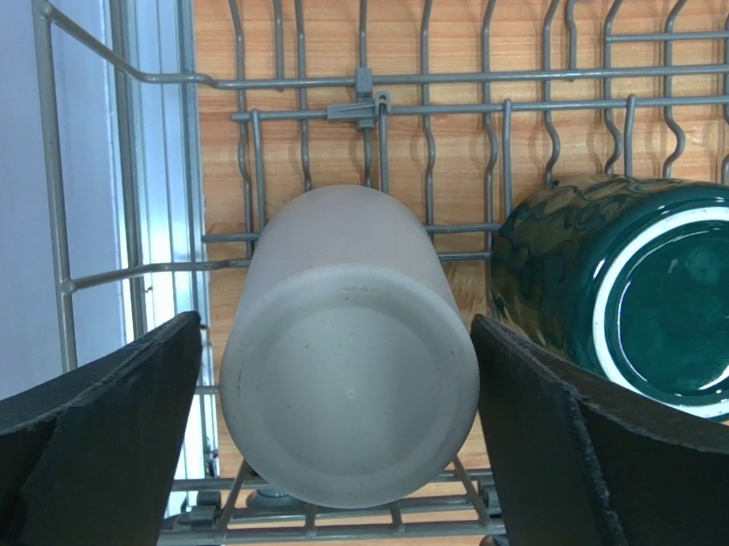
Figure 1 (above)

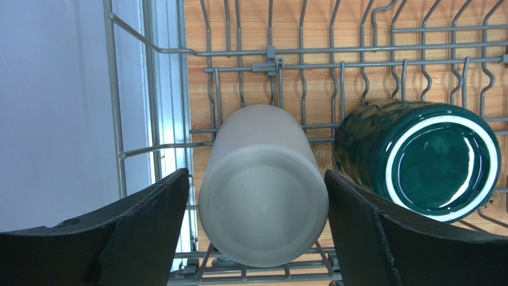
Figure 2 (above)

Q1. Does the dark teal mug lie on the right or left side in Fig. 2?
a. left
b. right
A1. b. right

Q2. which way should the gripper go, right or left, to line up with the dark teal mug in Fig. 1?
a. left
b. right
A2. b. right

